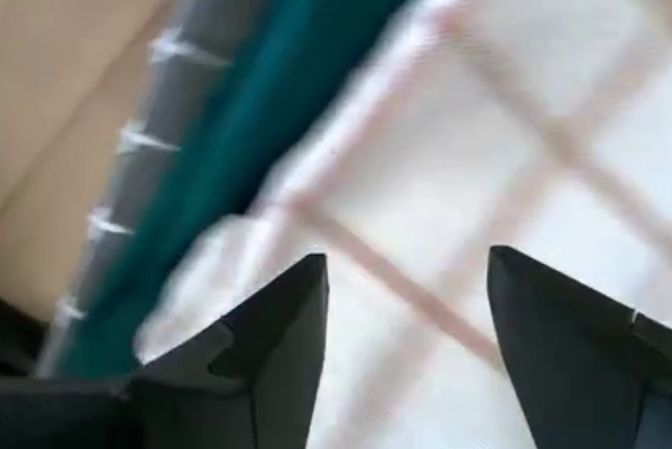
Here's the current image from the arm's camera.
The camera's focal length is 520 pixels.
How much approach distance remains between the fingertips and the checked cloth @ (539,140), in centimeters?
About 14.7 cm
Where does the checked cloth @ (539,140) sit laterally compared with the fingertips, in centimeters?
7.3 cm to the right
